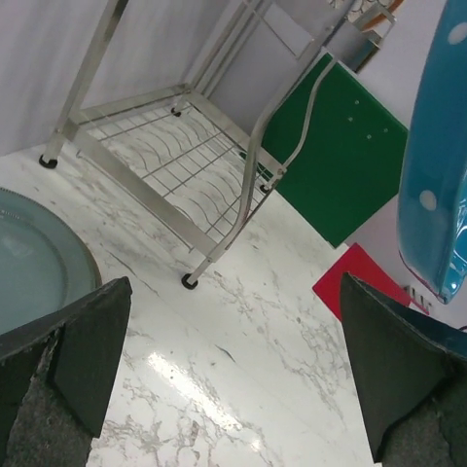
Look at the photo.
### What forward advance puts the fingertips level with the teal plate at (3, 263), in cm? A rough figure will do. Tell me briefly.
About 14 centimetres, forward only.

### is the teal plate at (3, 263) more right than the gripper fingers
nope

